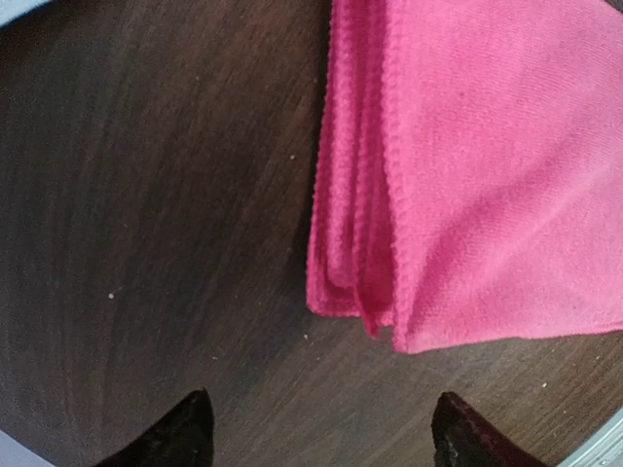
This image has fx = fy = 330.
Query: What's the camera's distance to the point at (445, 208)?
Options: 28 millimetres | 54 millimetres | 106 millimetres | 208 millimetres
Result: 106 millimetres
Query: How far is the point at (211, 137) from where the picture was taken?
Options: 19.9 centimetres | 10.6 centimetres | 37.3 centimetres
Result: 10.6 centimetres
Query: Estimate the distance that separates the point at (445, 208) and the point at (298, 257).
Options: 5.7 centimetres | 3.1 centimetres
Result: 5.7 centimetres
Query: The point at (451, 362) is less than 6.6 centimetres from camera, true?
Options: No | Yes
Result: No
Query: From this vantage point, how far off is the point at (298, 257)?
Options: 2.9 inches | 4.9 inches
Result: 4.9 inches
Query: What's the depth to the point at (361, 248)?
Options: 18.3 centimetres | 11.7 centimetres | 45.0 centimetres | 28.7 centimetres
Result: 11.7 centimetres
